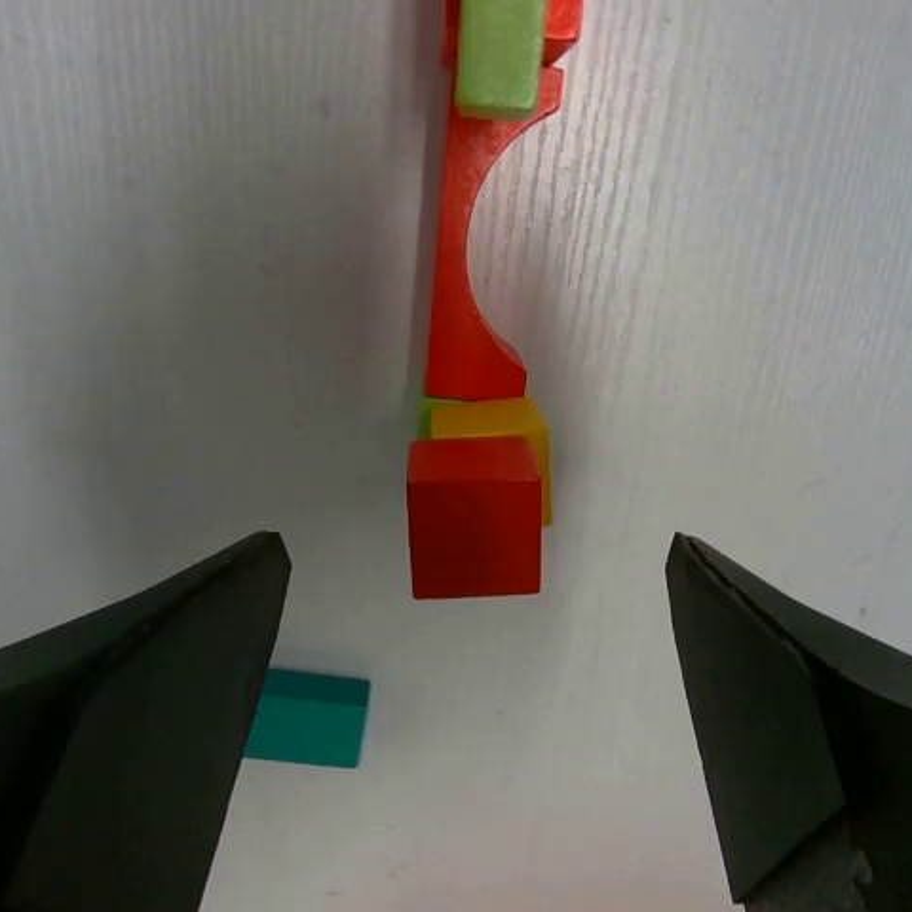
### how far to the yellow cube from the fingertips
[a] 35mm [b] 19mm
[a] 35mm

